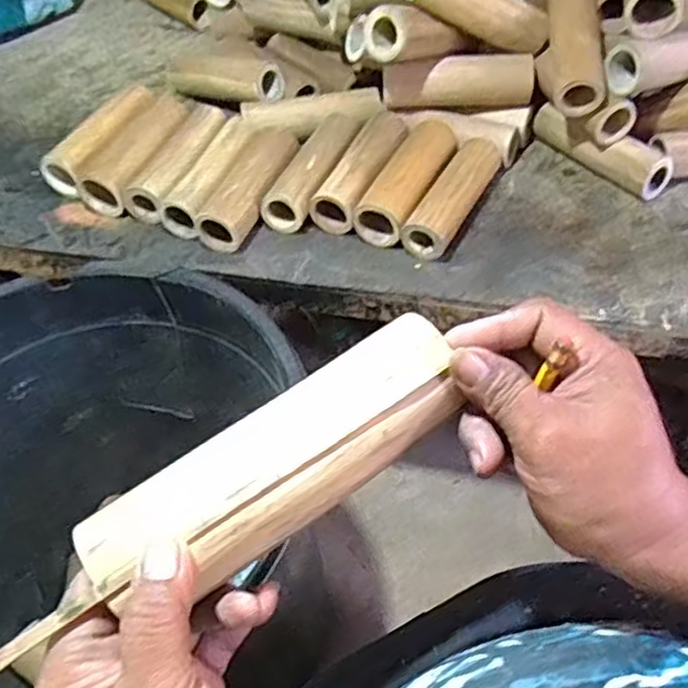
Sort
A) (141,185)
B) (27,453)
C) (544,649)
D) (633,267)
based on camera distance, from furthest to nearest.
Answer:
(27,453) > (141,185) > (633,267) > (544,649)

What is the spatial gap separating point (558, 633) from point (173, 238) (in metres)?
0.64

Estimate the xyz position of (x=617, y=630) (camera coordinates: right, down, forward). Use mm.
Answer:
(127, 133, 303)

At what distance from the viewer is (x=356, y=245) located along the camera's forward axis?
76.6cm

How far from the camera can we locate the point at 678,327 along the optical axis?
0.65 m

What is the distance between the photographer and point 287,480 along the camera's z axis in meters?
0.28

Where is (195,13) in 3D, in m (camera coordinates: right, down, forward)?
(-0.241, -0.538, 1.142)

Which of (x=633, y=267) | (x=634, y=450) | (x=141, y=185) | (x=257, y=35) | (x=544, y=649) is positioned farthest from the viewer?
(x=257, y=35)

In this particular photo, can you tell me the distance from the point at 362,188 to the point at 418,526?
1.912ft

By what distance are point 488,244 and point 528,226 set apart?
5.6cm

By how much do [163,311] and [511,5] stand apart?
53.2 cm

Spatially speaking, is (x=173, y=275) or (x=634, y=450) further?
(x=173, y=275)

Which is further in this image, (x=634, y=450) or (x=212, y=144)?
(x=212, y=144)

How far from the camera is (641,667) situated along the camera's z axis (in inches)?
10.80

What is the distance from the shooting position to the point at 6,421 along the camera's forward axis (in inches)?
33.84

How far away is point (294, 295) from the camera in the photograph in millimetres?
758

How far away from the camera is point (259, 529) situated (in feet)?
0.94

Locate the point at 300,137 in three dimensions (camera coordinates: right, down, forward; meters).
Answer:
(-0.054, -0.258, 0.862)

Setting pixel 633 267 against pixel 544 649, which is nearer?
pixel 544 649

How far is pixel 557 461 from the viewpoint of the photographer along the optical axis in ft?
0.89

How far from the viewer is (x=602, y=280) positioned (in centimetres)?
69.9

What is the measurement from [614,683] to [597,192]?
65.9cm

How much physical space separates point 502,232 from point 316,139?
0.26m
